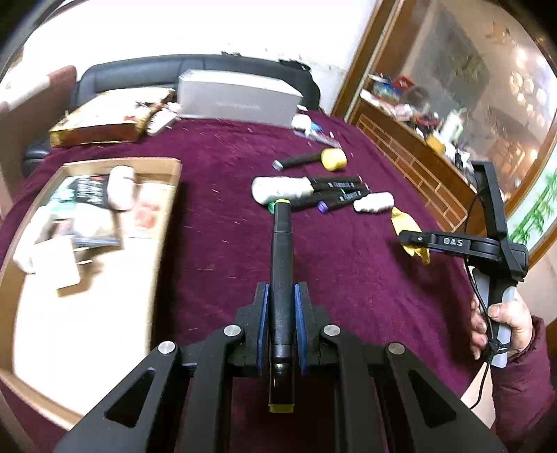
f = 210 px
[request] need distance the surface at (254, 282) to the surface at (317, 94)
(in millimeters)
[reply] 1658mm
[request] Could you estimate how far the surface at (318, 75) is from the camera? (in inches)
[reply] 56.1in
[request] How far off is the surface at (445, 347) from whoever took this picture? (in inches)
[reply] 8.2in
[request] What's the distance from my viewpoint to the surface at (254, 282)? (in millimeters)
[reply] 209mm
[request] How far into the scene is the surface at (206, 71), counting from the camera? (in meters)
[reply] 0.455m
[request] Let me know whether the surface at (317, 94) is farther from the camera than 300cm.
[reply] Nope
